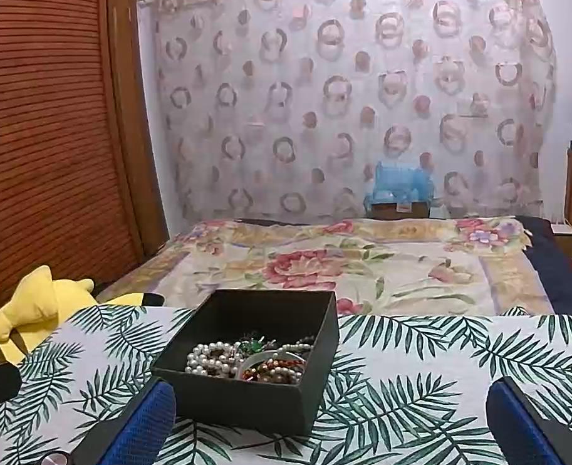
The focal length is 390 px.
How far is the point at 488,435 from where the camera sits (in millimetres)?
225

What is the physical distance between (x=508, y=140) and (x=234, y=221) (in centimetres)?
149.1

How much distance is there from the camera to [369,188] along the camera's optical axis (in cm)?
216.0

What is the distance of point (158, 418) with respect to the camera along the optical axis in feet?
0.32

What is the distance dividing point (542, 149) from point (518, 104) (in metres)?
0.30

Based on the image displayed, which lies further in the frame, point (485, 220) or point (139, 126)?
point (139, 126)

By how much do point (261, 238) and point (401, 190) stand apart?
90.2cm

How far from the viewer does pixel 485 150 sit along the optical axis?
1.87 metres

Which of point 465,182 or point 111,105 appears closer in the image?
point 111,105

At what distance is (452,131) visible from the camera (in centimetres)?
191.9

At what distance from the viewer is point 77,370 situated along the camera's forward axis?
1.260ft

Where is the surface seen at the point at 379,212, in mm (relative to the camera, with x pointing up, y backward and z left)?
(109, -1952, -481)

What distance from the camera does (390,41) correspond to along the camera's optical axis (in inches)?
73.28

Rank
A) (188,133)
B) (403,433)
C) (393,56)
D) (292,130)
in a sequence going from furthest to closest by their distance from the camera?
(188,133) → (292,130) → (393,56) → (403,433)

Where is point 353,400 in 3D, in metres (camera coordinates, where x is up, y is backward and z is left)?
(-0.138, -0.293, -0.054)

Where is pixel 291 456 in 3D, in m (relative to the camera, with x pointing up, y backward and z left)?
(-0.162, -0.248, -0.001)

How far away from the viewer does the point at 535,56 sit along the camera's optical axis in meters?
1.61

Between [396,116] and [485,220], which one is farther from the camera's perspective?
[396,116]

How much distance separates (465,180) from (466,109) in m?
0.40

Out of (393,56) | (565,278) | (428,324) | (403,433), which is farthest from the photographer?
(393,56)

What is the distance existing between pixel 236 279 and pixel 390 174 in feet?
3.97

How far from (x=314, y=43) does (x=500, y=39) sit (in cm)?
101.6

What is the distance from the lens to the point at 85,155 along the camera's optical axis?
121.2cm
